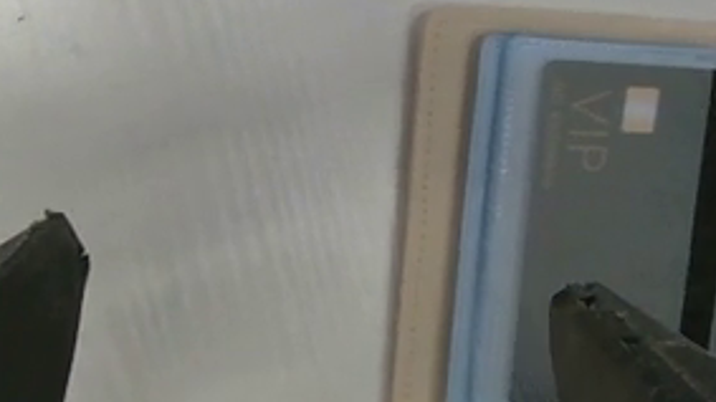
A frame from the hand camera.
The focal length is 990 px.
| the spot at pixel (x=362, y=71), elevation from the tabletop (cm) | 0 |
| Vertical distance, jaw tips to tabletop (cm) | 9 |
